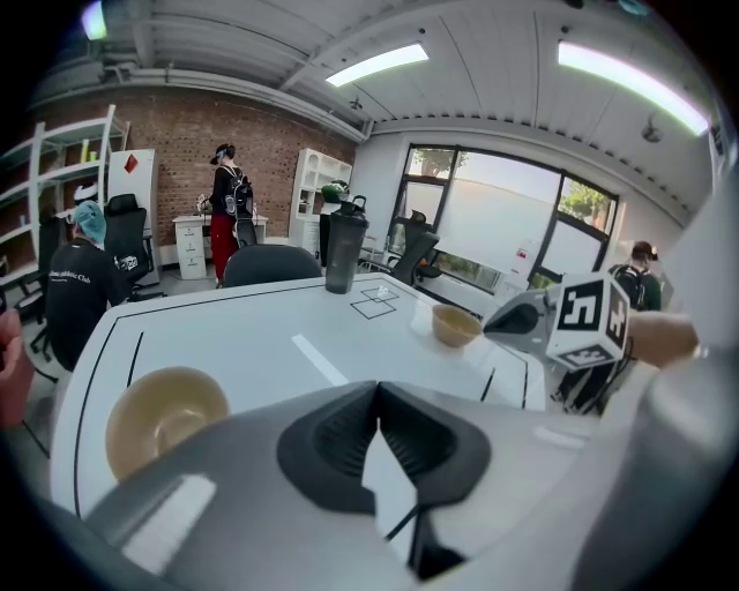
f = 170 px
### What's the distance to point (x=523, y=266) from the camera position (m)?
1.7 m

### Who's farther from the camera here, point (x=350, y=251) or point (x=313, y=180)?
Point (x=313, y=180)

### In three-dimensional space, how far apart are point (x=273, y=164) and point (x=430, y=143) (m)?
2.7 m

